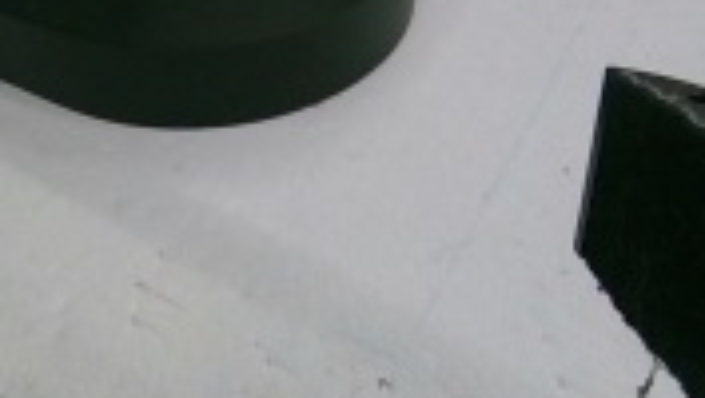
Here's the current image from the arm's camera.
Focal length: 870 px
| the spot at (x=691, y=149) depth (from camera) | 4.0 inches. |
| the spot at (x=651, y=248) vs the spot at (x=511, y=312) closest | The spot at (x=651, y=248). |
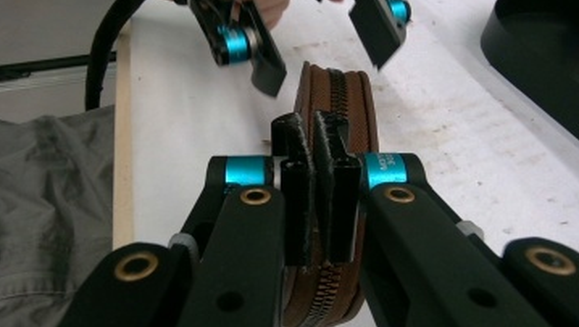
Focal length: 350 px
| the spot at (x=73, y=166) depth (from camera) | 12.9 inches. |
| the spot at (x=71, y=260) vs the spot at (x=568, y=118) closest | The spot at (x=568, y=118). |
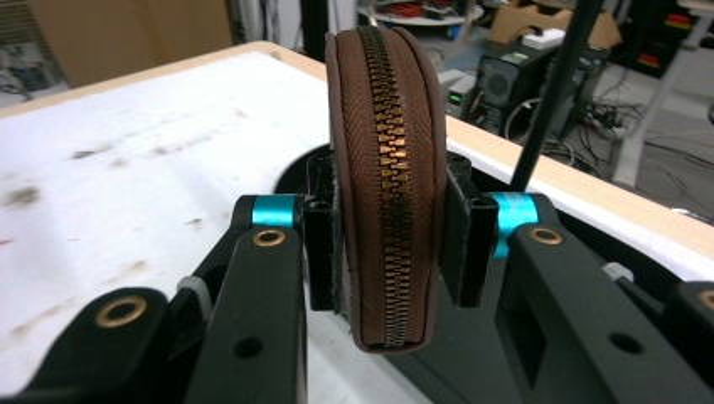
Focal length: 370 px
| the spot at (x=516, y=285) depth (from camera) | 3.0 inches. |
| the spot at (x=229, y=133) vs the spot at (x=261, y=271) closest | The spot at (x=261, y=271). |
